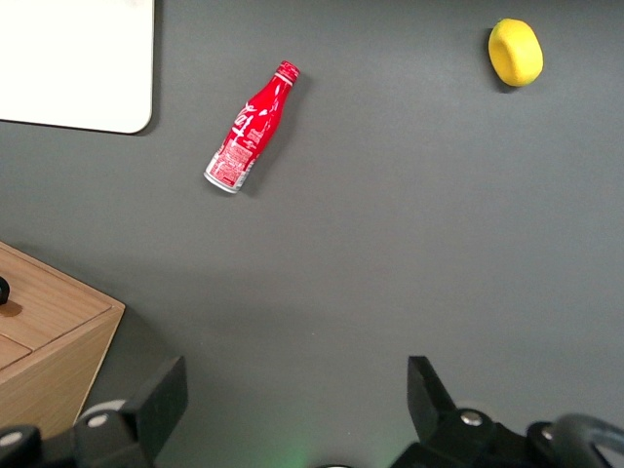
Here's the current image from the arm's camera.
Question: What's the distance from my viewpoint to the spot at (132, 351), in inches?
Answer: 23.7 inches.

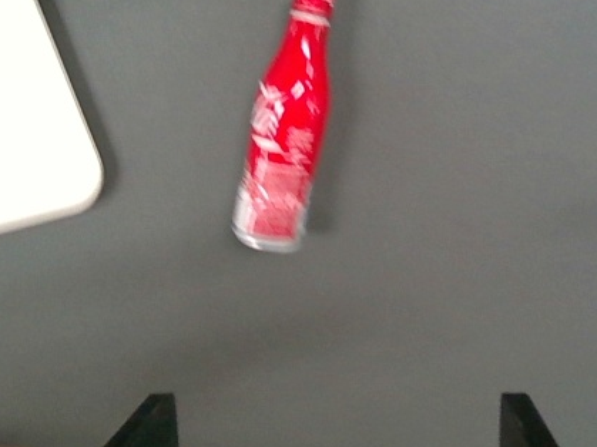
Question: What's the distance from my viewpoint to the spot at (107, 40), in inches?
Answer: 16.7 inches.

